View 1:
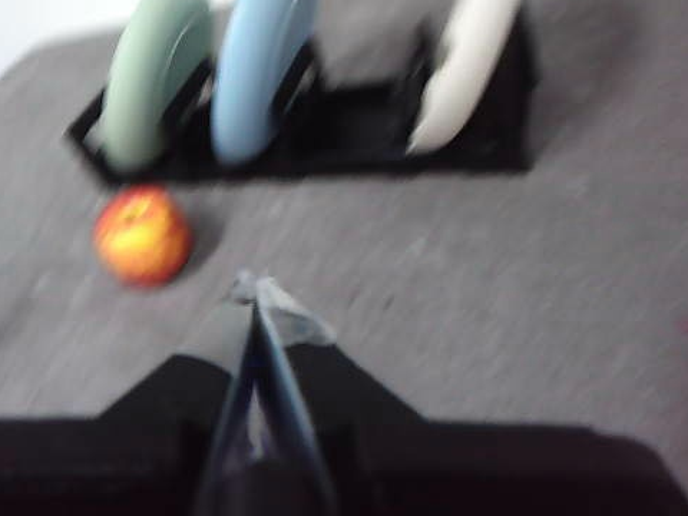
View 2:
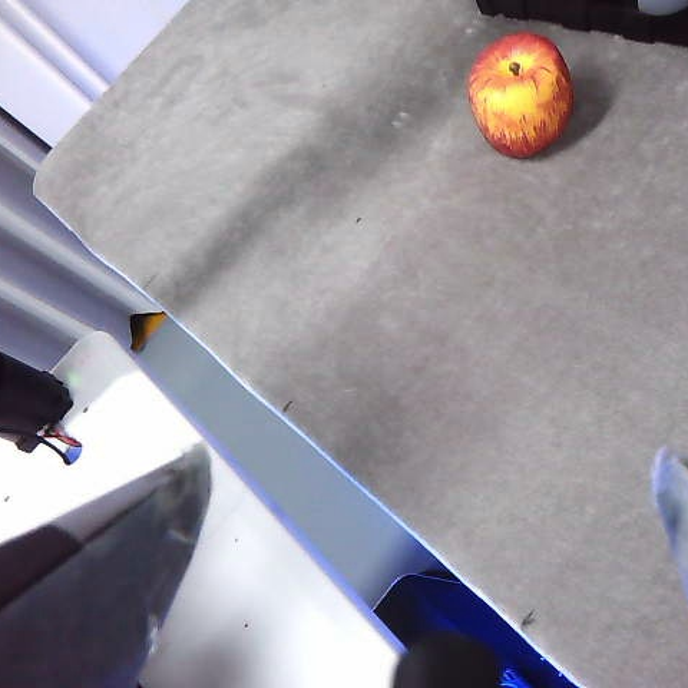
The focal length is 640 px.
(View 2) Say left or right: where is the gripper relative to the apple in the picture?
left
